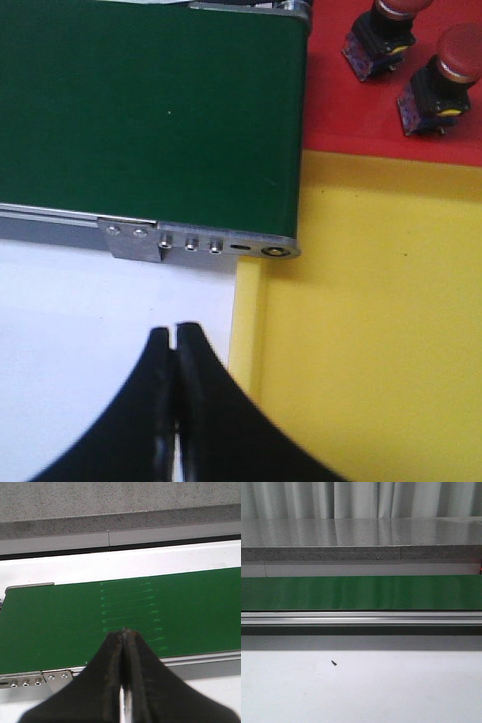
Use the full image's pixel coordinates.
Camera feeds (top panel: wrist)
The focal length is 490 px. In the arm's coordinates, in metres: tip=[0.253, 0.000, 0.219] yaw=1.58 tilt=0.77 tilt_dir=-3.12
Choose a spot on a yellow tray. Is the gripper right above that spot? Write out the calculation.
Yellow tray: at (386, 330)
Going straight down, the gripper lands at: (187, 416)
Offset right in the picture ≈ 0.126 m
Offset up in the picture ≈ 0.048 m
Picture right, in the arm's axes = (cos(yaw), sin(yaw)) = (cos(1.58), sin(1.58)) = (-0.009, 1.000)
Picture up, in the arm's axes = (-sin(yaw), cos(yaw)) = (-1.000, -0.009)
Move = offset right × picture right + offset up × picture up = 0.126 × (-0.009, 1.000) + 0.048 × (-1.000, -0.009) = (-0.049, 0.126) m
Goal = tip + move = (0.253, 0.000) + (-0.049, 0.126) = (0.204, 0.126) m
Length of the move = √((-0.049)² + 0.126²) = 0.135 m
Lined up (within 0.02 m)? 0.135 ≥ 0.02, so no
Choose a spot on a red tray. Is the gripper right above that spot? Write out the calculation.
Red tray: at (335, 111)
Going straight down, the gripper lands at: (187, 416)
Offset right in the picture ≈ 0.116 m
Offset up in the picture ≈ 0.210 m
Picture right, in the arm's axes = (cos(yaw), sin(yaw)) = (cos(1.58), sin(1.58)) = (-0.009, 1.000)
Picture up, in the arm's axes = (-sin(yaw), cos(yaw)) = (-1.000, -0.009)
Move = offset right × picture right + offset up × picture up = 0.116 × (-0.009, 1.000) + 0.210 × (-1.000, -0.009) = (-0.211, 0.114) m
Goal = tip + move = (0.253, 0.000) + (-0.211, 0.114) = (0.042, 0.114) m
Length of the move = √((-0.211)² + 0.114²) = 0.240 m
Lined up (within 0.02 m)? 0.240 ≥ 0.02, so no
